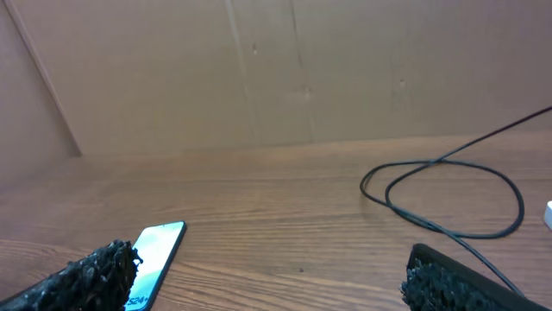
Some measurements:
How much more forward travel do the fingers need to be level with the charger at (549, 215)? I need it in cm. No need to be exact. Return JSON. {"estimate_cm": 18}
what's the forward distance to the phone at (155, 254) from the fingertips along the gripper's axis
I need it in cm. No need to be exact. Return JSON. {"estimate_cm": 23}
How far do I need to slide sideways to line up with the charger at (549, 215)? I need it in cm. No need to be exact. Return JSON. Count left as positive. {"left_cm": -30}
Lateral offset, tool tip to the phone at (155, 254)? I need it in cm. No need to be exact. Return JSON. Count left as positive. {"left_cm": 17}
